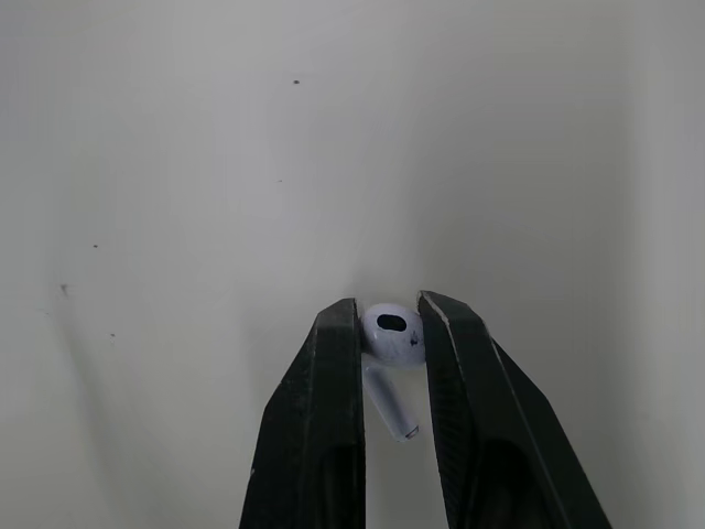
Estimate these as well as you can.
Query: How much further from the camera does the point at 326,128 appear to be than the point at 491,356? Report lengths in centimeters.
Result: Around 2.9 cm.
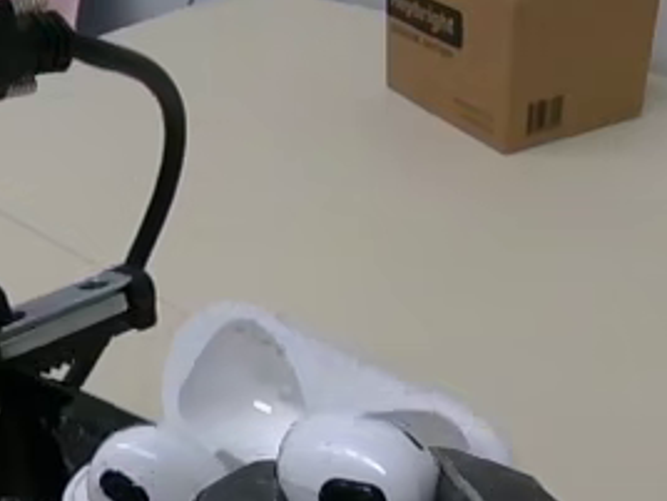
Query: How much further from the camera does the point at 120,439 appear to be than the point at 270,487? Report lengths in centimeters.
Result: Around 4.1 cm.
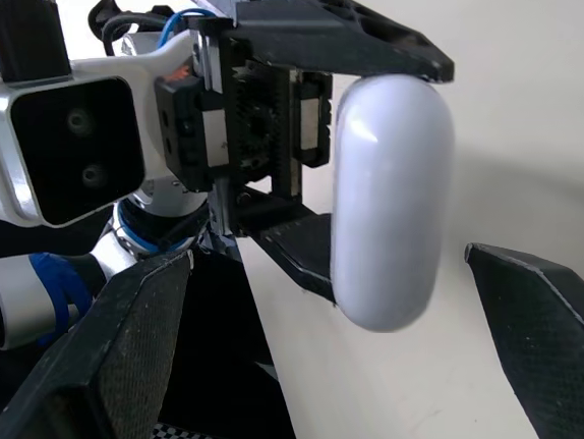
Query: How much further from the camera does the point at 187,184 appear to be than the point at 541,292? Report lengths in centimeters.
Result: Around 6.7 cm.
